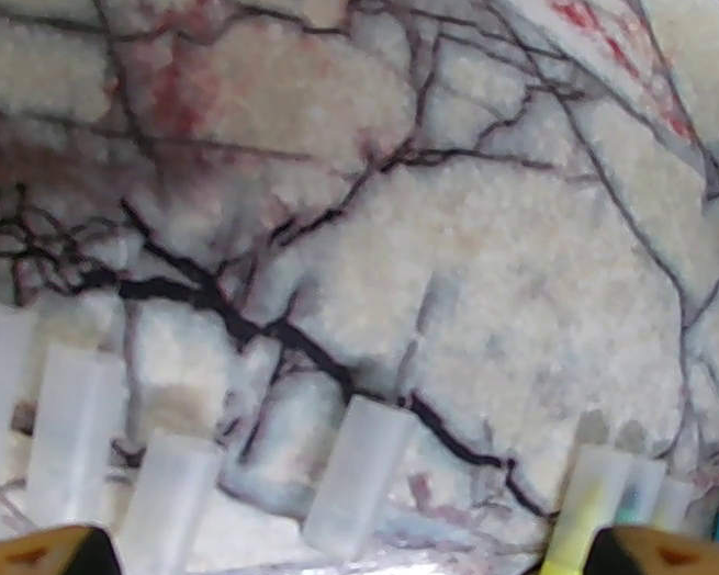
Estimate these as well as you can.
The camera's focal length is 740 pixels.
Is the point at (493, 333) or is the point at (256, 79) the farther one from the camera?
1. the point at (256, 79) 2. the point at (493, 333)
2
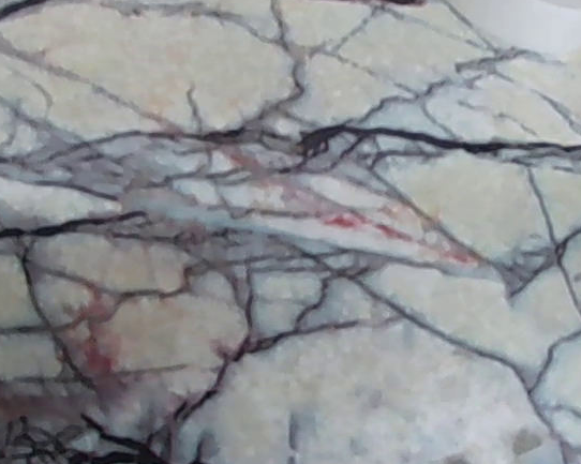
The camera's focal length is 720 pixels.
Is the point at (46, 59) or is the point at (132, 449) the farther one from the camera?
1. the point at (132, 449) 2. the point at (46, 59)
2
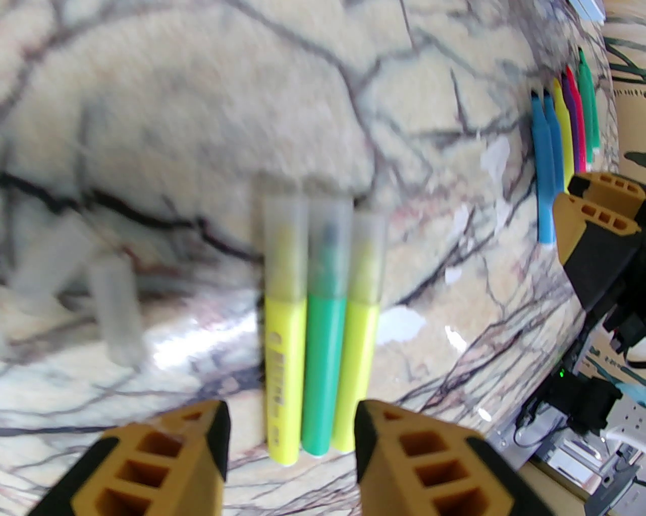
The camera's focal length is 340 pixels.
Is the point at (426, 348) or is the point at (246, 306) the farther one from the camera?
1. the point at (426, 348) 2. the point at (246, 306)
1
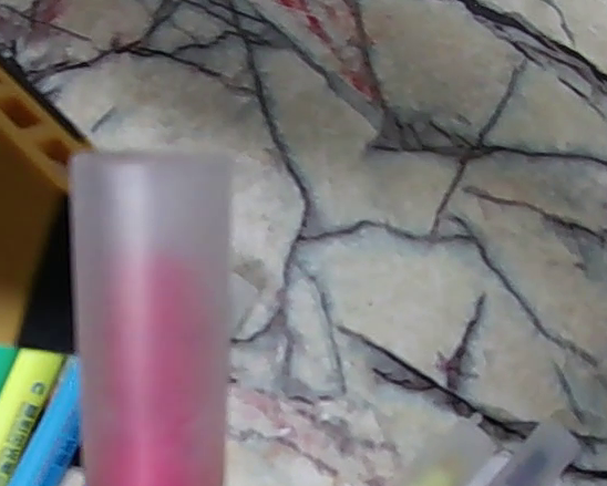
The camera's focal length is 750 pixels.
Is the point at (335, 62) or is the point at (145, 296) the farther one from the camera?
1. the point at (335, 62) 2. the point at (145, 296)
1
